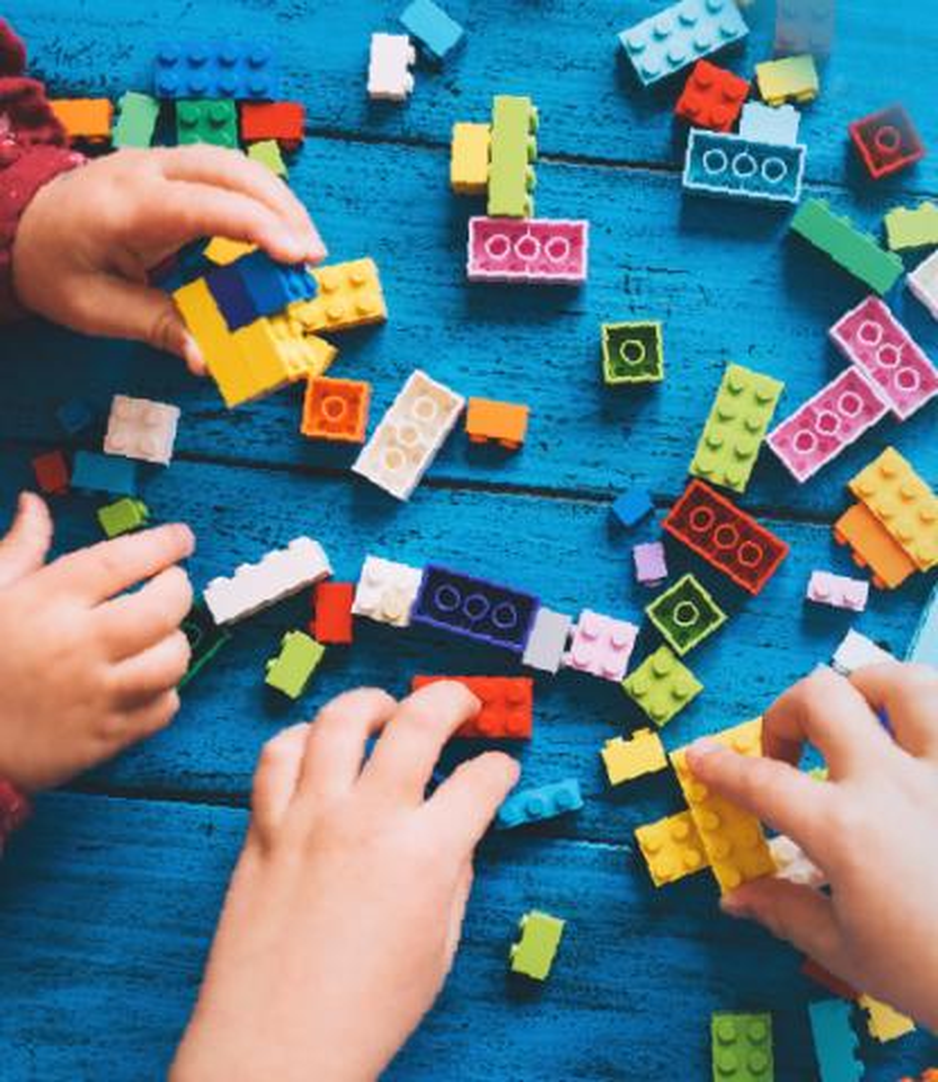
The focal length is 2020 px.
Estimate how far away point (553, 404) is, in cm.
53.2
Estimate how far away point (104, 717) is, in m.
0.486
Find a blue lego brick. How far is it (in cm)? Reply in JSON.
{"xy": [742, 167], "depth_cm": 53.0}
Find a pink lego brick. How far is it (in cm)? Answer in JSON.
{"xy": [528, 251], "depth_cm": 52.7}
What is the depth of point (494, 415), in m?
0.525
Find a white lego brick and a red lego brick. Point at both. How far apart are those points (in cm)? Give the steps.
White lego brick: at (409, 436), depth ~ 52.5 cm
Red lego brick: at (727, 537), depth ~ 52.5 cm
Gap across the image ~ 8.7 cm
Depth gap = 52.5 - 52.5 = 0.0 cm
Straight-line distance = sqrt(gap across the image**2 + depth gap**2) = sqrt(8.7**2 + 0.0**2) = 8.7 cm
